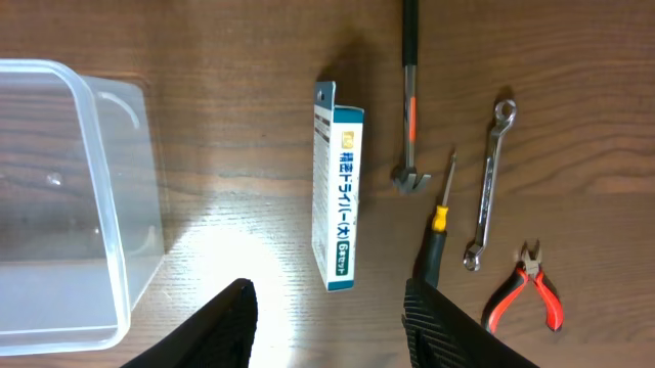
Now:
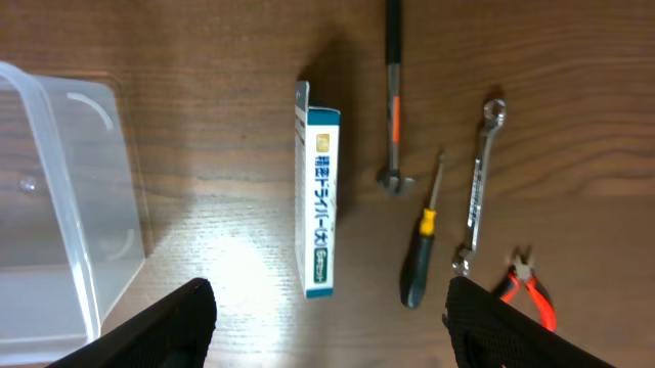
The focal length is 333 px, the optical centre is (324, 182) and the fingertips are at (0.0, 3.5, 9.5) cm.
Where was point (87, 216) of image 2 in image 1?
[119, 211]
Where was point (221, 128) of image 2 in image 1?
[242, 127]
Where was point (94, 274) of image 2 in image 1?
[126, 269]
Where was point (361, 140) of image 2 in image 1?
[377, 139]
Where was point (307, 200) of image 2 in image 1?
[330, 195]
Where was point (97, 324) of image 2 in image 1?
[128, 316]
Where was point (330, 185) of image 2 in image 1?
[353, 180]
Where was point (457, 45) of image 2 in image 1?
[470, 48]
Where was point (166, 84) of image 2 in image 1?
[190, 84]
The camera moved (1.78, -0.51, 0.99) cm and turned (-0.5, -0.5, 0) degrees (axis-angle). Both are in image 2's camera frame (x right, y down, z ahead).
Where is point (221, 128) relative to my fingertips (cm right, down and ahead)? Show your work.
In image 1: (242, 127)
Lens distortion: small
Corrected for the turn = (242, 127) rotated by (0.5, 0.5, 0) degrees = (245, 124)
Shift in x = 245 - 221 = 24 px
Pixels from centre = 245 - 324 = -79 px
Depth = (focal length * move right - pixels from centre * move ahead) / shift = (333 * 1.78 - (-79) * 0.99) / 24 = (592.74 - (-78.21)) / 24 = 670.95 / 24 = 28.0 cm
Right of the camera = (x - centre x) * depth / focal length = (221 - 324) * 28.0 / 333 = -8.7 cm
Down from the camera = (y - centre y) * depth / focal length = (128 - 182) * 28.0 / 333 = -4.5 cm
Offset = (right, down, depth) - fingertips = (-8.7, -4.5, 28.0) - (0.0, 3.5, 9.5) = (-8.7, -8.0, 18.5) cm
Between the fingers? no
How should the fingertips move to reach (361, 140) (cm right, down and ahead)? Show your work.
In image 1: (377, 139)
Lens distortion: small
Corrected for the turn = (377, 139) rotated by (0.5, 0.5, 0) degrees = (380, 136)
Shift in x = 380 - 361 = 19 px
Pixels from centre = 380 - 324 = 56 px
Depth = (focal length * move right - pixels from centre * move ahead) / shift = (333 * 1.78 - 56 * 0.99) / 19 = (592.74 - 55.44) / 19 = 537.3 / 19 = 28.3 cm
Right of the camera = (x - centre x) * depth / focal length = (361 - 324) * 28.3 / 333 = 3.1 cm
Down from the camera = (y - centre y) * depth / focal length = (140 - 182) * 28.3 / 333 = -3.6 cm
Offset = (right, down, depth) - fingertips = (3.1, -3.6, 28.3) - (0.0, 3.5, 9.5) = (3.1, -7.1, 18.8) cm
Between the fingers? no
